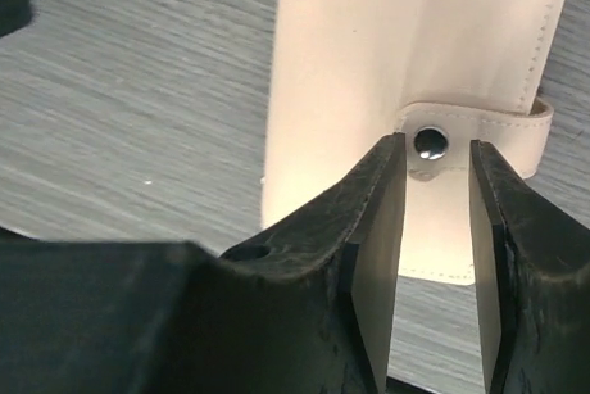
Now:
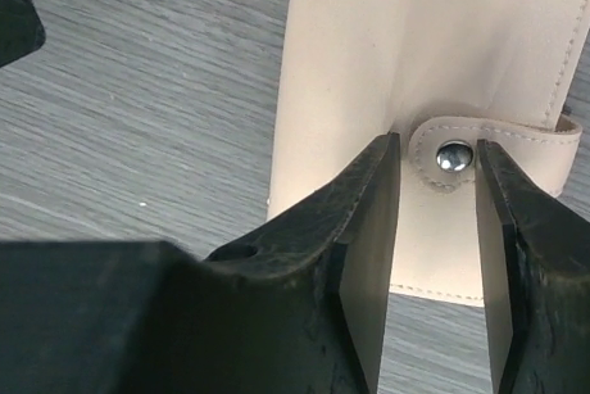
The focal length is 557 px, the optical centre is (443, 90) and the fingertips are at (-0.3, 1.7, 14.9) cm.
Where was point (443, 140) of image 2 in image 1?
[419, 125]
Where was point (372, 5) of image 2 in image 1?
out of view
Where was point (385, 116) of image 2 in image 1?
[370, 102]
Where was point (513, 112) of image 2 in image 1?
[488, 97]
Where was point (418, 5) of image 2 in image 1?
out of view
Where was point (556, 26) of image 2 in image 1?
[527, 13]
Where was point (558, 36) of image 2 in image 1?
[530, 23]
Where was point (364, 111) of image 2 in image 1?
[350, 96]
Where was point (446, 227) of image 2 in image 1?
[427, 211]
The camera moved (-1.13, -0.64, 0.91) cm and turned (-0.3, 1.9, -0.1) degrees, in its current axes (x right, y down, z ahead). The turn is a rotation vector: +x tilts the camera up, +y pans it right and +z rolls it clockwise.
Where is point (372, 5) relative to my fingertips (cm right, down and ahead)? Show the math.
Same point in image 1: out of view, so can't triangulate
Depth by eye ≈ 13.8 cm
Right of the camera = (x - centre x) · depth / focal length = (372 - 443) · 13.8 / 557 = -1.8 cm
Down from the camera = (y - centre y) · depth / focal length = (5 - 90) · 13.8 / 557 = -2.1 cm
From the fingertips = (right, down, depth) - fingertips = (-1.8, -2.1, 13.8) - (-0.3, 1.7, 14.9) = (-1.5, -3.8, -1.1) cm
Between the fingers? no
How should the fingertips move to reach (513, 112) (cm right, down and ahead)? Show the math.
Same point in image 1: (488, 97)
Lens distortion: small
With the camera's turn undone = (488, 97) rotated by (0.3, -1.9, 0.1) degrees = (469, 94)
Parallax in x = 469 - 513 = -44 px
Pixels from centre = 469 - 443 = 26 px
Depth = (focal length · move right - pixels from centre · move ahead) / parallax = (557 · (-1.13) - 26 · 0.91) / (-44) = (-629.41 - 23.66) / (-44) = -653.07 / (-44) = 14.8 cm
Right of the camera = (x - centre x) · depth / focal length = (513 - 443) · 14.8 / 557 = 1.9 cm
Down from the camera = (y - centre y) · depth / focal length = (112 - 90) · 14.8 / 557 = 0.6 cm
From the fingertips = (right, down, depth) - fingertips = (1.9, 0.6, 14.8) - (-0.3, 1.7, 14.9) = (2.2, -1.1, -0.1) cm
Between the fingers? maybe
